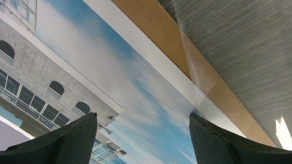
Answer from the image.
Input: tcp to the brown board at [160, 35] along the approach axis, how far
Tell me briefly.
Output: Close to 2.3 cm.
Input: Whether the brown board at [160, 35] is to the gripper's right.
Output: Yes
